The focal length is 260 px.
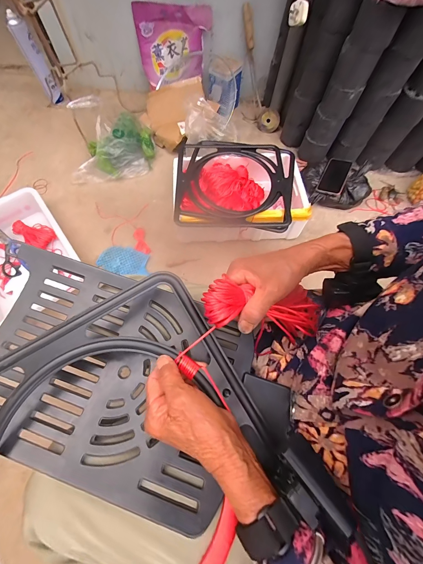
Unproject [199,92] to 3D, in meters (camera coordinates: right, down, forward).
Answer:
(-0.058, -0.802, 1.020)

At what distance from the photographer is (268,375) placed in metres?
0.368

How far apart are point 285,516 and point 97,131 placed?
3.611 ft

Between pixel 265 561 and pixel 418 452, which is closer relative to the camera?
pixel 418 452

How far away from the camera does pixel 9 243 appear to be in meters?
0.804

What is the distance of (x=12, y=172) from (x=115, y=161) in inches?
17.10

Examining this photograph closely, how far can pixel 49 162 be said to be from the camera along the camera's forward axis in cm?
100.1

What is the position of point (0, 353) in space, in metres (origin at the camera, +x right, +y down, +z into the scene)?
(-0.275, 0.089, 0.336)

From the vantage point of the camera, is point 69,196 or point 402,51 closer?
point 402,51

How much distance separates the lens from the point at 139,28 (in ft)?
3.031

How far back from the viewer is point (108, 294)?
0.370 meters

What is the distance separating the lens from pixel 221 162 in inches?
33.31

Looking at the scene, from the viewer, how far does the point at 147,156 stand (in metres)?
0.969

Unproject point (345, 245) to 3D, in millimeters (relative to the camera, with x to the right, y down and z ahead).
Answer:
(161, -49, 329)

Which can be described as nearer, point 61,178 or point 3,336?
point 3,336

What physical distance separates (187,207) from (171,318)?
500mm

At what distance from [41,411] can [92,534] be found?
0.430 feet

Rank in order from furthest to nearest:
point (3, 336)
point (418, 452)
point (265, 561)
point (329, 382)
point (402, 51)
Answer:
point (402, 51)
point (3, 336)
point (329, 382)
point (265, 561)
point (418, 452)

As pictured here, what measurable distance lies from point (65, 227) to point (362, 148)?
1084 mm

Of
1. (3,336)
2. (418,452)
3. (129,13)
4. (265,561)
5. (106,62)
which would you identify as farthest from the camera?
(106,62)

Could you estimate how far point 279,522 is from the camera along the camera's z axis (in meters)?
0.242

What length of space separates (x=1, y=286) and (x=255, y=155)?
908mm

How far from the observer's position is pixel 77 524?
27.8 centimetres
